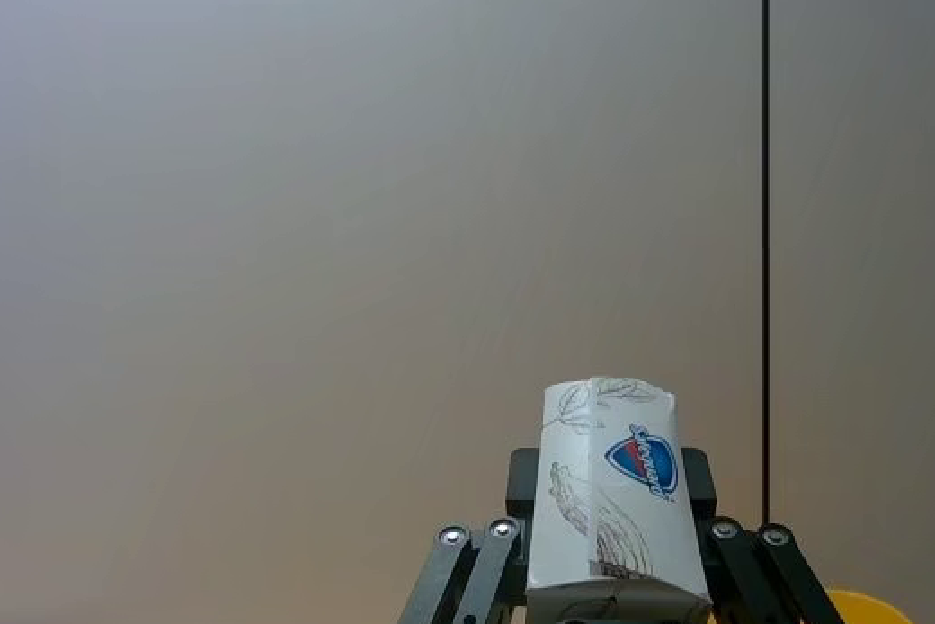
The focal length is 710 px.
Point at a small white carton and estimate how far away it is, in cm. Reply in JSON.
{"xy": [612, 527], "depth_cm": 14.1}
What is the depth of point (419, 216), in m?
0.427
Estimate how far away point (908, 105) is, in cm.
41.2
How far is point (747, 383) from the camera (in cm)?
42.9
